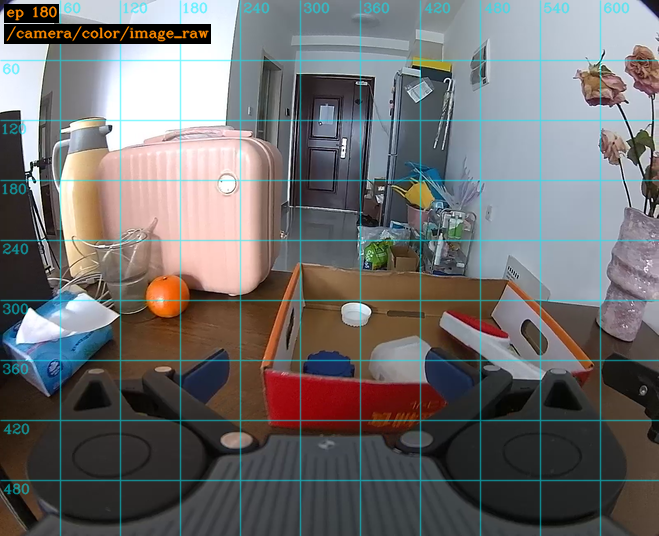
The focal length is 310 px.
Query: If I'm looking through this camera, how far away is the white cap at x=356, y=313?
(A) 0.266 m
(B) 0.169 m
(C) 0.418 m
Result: C
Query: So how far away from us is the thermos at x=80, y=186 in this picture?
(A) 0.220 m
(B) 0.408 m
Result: B
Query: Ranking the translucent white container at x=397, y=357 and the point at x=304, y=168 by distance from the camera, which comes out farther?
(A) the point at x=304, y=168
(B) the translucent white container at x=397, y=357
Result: A
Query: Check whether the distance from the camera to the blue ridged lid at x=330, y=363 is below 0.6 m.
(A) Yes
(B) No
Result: A
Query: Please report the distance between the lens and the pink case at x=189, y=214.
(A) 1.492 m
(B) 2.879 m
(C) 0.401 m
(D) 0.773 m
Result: C
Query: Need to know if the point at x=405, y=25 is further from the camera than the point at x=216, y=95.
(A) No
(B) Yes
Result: B
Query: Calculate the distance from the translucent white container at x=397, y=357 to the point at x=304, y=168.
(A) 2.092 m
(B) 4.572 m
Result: B
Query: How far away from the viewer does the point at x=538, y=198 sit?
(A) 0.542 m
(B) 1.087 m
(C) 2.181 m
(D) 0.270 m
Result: B
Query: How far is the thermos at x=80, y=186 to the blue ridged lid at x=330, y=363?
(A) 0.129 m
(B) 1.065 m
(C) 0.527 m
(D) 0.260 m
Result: C
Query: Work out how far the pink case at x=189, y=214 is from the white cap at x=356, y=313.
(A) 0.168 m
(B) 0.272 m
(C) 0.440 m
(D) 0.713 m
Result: B
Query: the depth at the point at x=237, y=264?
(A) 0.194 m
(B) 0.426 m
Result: B
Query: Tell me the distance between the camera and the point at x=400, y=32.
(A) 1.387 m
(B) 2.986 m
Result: B
